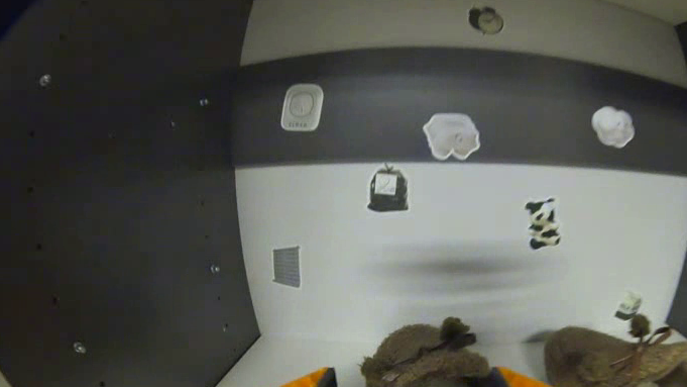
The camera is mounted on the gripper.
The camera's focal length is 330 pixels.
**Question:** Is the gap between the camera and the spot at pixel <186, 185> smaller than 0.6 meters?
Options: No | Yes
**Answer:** Yes

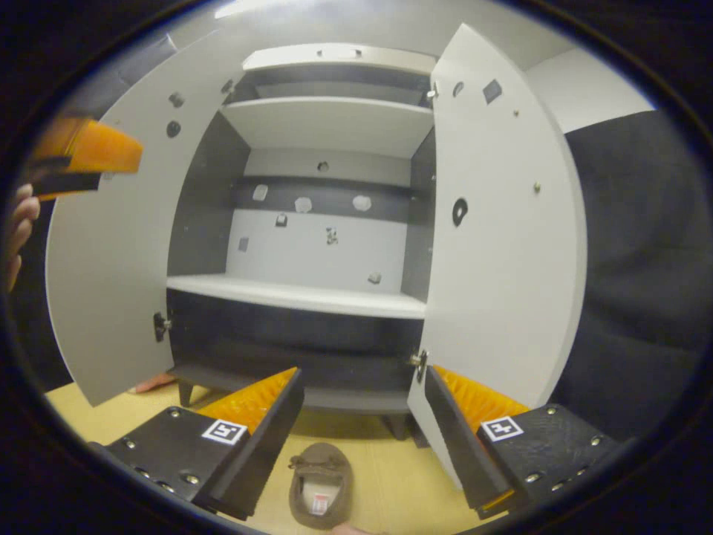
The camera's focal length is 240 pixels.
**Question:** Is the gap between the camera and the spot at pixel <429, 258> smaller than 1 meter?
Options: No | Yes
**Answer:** Yes

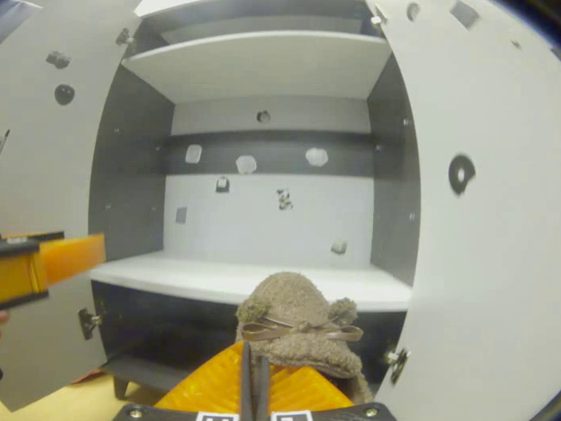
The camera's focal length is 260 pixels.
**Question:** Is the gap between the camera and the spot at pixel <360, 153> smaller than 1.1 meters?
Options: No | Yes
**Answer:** Yes

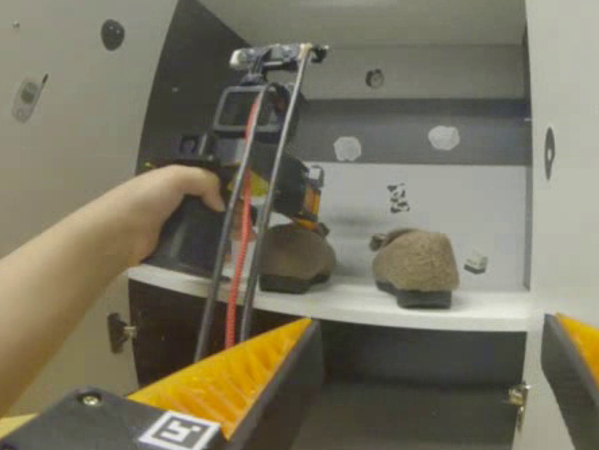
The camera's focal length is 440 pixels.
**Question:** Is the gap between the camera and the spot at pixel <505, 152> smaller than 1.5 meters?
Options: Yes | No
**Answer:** Yes

